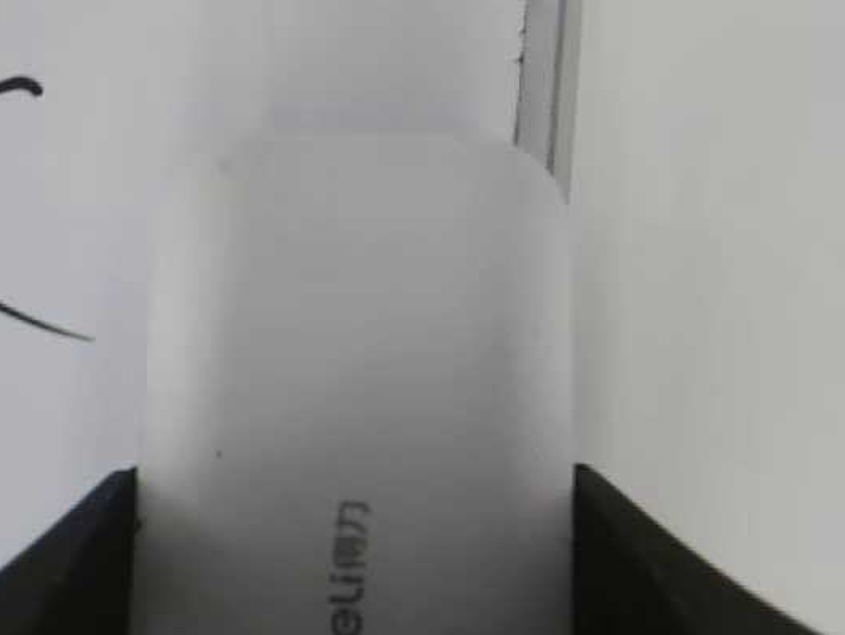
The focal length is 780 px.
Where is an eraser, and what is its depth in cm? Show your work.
Pixel: (352, 320)
Opposite edges: (147, 448), (568, 453)
Span in pixels = √((568 − 147)² + (453 − 448)²) = 421 px
Actual span ≈ 5.8 cm
Distance = focal length × actual span / span in pixels = 780 × 5.8 / 421 = 10.7 cm
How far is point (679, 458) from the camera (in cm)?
25.3
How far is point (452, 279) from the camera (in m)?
0.107
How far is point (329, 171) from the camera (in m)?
0.110
